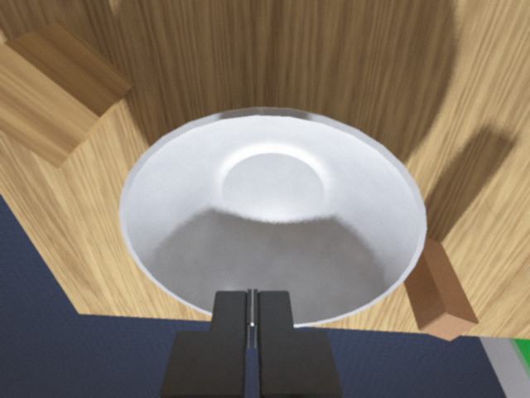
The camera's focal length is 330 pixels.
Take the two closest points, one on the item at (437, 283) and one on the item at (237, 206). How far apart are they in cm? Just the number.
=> 2.2
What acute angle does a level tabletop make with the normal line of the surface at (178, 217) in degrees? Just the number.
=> 43
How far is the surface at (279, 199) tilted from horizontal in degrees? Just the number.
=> 0
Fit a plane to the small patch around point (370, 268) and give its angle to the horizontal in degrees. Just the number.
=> 61
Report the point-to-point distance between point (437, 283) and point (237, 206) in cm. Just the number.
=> 12.6
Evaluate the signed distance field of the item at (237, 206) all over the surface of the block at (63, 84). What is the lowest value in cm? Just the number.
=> 2.3
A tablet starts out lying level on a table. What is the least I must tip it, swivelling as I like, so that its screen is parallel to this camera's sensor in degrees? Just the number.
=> 39
